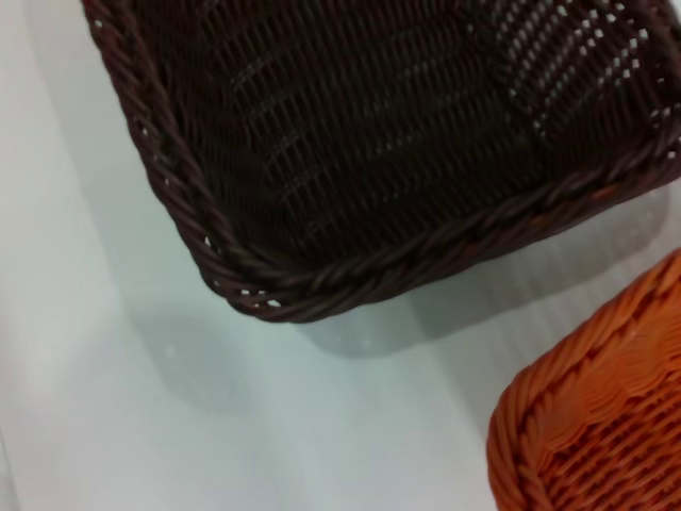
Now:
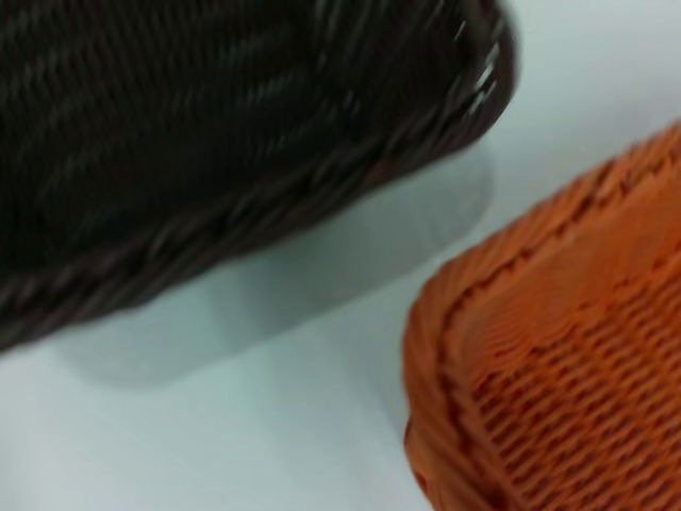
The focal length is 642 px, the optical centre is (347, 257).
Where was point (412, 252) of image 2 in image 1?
[586, 268]
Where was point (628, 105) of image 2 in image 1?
out of view
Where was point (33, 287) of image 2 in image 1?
[318, 282]
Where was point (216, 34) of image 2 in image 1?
[414, 72]
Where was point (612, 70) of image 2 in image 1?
out of view
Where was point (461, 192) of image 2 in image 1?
[635, 214]
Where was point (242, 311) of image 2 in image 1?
[432, 313]
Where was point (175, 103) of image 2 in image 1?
[379, 133]
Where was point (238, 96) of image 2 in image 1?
[432, 126]
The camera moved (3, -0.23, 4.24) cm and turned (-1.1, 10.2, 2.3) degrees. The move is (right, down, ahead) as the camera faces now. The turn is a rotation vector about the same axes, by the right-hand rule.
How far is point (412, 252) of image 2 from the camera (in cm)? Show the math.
Match in image 1: (586, 268)
Lens distortion: small
Corrected for the turn = (586, 268) rotated by (1.1, -10.2, -2.3) degrees = (463, 248)
Disparity in x = 463 - 412 = 51 px
Pixels from centre = 463 - 347 = 116 px
Depth = (focal length * move right - pixels from centre * move ahead) / disparity = (642 * 3 - 116 * 4.24) / 51 = (1926 - 491.84) / 51 = 1434.16 / 51 = 28.1 cm
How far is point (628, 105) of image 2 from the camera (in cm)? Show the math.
Match in image 1: out of view, so can't triangulate
Depth ~ 34.4 cm
